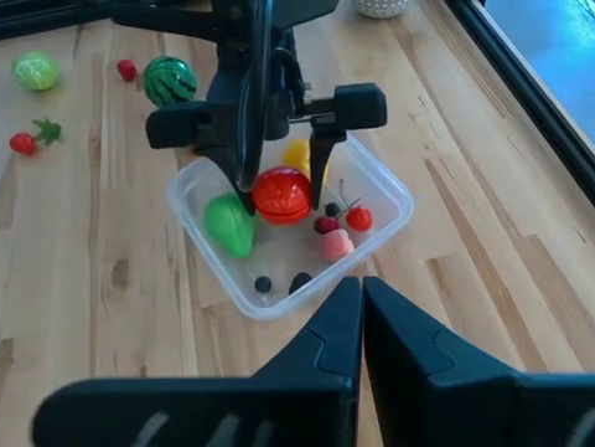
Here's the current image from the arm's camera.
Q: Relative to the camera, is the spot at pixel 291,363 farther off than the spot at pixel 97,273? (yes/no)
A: No.
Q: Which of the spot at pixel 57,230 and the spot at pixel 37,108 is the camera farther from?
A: spot at pixel 37,108
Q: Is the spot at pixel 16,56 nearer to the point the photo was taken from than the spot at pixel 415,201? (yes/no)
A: No.
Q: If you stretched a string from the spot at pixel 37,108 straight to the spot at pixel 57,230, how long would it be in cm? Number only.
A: 19.5
